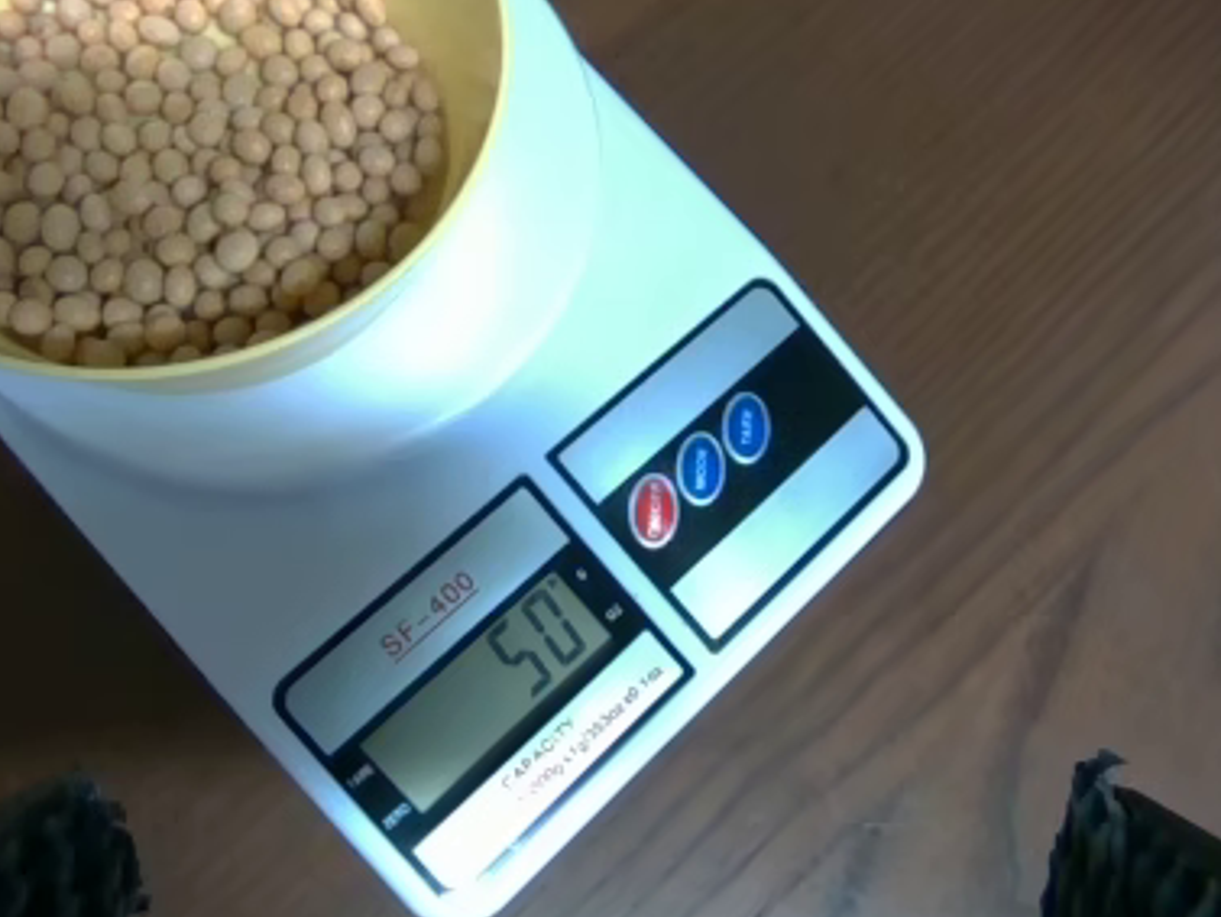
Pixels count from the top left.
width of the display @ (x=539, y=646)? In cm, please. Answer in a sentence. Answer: To fit around the display @ (x=539, y=646), the fingers should spread 1.8 cm.
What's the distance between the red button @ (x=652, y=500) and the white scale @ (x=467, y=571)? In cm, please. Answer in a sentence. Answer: As the crow flies, the red button @ (x=652, y=500) to the white scale @ (x=467, y=571) is 4.3 cm.
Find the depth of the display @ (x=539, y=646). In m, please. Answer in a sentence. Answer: The camera sees the display @ (x=539, y=646) at a depth of 0.217 m.
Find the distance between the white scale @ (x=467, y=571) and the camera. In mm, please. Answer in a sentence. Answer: Seen from the camera, the white scale @ (x=467, y=571) lies at a depth of 216 mm.
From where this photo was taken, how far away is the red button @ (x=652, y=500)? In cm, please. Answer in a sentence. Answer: The camera sees the red button @ (x=652, y=500) at a depth of 22.8 cm.
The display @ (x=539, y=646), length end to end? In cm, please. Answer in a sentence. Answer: The true length of the display @ (x=539, y=646), not its pixel size, is 5.1 cm.
